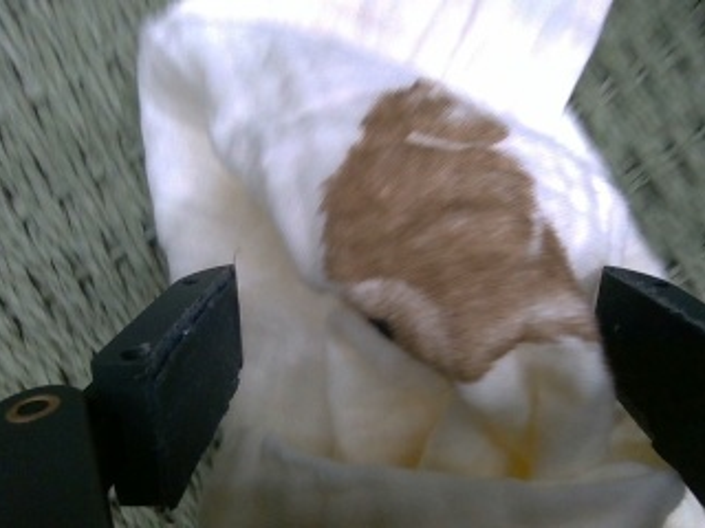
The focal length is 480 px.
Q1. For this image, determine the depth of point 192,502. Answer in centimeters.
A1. 10.7 centimeters.

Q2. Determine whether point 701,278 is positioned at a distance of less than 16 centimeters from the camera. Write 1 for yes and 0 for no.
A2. 1

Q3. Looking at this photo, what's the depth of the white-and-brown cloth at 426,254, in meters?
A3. 0.096 meters.

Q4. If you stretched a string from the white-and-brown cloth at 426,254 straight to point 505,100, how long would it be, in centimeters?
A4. 4.1 centimeters.

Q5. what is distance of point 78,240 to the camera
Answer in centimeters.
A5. 12.8 centimeters.

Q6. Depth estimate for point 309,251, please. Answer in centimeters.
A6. 10.0 centimeters.

